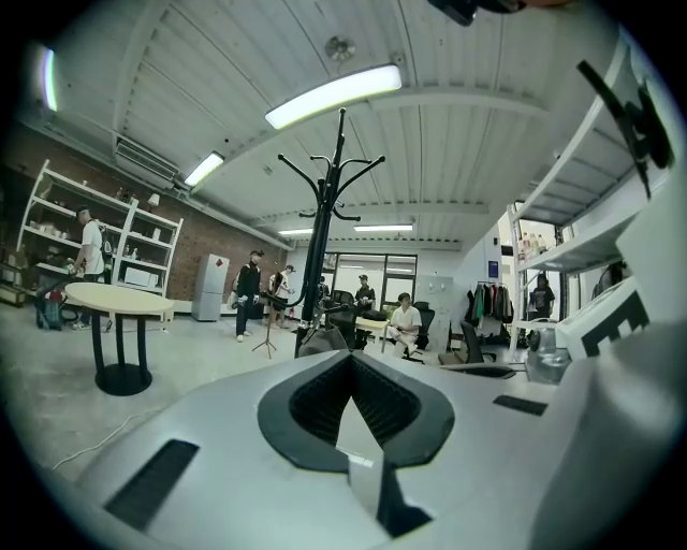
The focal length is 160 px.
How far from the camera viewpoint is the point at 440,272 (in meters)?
3.804

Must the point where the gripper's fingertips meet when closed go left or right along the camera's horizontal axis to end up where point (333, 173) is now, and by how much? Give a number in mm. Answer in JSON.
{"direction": "left", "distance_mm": 52}

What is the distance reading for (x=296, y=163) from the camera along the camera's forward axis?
210.4 centimetres

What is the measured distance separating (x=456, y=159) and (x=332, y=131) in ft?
5.131

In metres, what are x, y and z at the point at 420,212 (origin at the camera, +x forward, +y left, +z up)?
(2.626, -1.324, 1.090)

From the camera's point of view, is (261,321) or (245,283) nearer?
(245,283)

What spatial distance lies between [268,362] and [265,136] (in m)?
2.900

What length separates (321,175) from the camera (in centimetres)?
234.3

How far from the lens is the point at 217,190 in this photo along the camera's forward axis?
2780mm

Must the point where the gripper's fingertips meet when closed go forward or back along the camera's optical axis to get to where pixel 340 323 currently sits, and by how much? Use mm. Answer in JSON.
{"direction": "forward", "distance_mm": 1837}

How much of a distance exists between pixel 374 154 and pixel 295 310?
14.712ft

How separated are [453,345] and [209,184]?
656.8 cm

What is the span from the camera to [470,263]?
141.55 inches

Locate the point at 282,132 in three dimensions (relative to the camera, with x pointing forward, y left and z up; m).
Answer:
(1.329, 0.662, 1.491)

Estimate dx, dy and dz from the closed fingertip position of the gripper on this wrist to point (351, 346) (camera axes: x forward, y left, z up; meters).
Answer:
(1.772, -0.066, -0.840)

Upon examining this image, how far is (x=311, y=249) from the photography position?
47.8 centimetres

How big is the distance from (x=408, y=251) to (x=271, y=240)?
156.73 inches

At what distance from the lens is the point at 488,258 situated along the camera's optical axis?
11.368 feet

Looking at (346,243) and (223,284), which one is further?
(346,243)

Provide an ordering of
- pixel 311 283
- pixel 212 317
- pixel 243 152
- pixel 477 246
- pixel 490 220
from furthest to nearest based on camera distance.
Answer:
pixel 477 246 > pixel 212 317 > pixel 490 220 > pixel 243 152 > pixel 311 283

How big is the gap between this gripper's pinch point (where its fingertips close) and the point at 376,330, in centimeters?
199.2

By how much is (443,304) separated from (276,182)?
4.304 m

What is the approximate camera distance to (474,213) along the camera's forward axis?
2.251 metres

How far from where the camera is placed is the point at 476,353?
1062 millimetres

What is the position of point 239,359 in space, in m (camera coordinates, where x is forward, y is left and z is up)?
(1.835, 1.443, -1.175)

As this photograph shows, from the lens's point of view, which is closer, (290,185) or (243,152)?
(243,152)

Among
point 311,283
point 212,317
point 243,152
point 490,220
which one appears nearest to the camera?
point 311,283
